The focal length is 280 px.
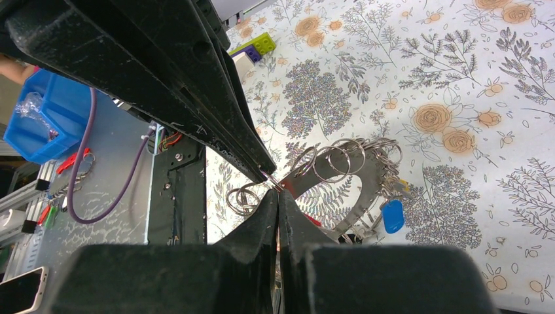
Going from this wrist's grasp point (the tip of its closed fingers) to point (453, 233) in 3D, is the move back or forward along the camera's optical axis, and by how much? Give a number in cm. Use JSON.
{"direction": "forward", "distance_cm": 12.7}

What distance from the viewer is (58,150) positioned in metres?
0.70

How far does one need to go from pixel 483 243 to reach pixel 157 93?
0.30 metres

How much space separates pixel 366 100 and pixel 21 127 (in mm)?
835

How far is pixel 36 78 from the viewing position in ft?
2.50

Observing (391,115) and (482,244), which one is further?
(391,115)

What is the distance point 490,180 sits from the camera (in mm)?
279

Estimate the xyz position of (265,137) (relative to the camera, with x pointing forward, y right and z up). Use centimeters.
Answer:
(43.8, -2.3, 3.5)

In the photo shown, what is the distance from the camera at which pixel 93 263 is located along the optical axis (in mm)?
33

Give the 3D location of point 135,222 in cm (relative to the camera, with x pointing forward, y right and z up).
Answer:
(50.1, -25.8, -11.0)

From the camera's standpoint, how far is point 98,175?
0.62 metres

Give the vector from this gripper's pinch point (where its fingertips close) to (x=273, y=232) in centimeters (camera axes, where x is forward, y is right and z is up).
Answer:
(-5.7, -0.1, -0.5)

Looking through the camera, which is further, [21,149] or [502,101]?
[21,149]

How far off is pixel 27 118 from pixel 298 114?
0.72 meters

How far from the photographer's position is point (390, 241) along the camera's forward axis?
30.0 cm

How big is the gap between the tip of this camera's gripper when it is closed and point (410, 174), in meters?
0.22

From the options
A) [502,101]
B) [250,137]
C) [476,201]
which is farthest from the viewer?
[502,101]

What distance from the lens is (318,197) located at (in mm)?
358

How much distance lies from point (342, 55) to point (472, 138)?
0.721 feet

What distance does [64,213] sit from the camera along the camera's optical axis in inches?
24.64

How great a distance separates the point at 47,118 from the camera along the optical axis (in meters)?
0.63

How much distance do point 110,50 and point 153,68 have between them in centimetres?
1.8

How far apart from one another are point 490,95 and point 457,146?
0.07 m

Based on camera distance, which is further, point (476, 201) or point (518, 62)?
point (518, 62)

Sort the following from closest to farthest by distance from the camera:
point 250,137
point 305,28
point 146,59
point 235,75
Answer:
1. point 146,59
2. point 250,137
3. point 235,75
4. point 305,28

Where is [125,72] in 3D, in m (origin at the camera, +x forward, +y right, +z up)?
(0.105, -0.057, 0.033)

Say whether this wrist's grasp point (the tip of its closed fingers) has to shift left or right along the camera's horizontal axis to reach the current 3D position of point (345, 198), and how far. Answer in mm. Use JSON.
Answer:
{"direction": "right", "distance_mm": 79}
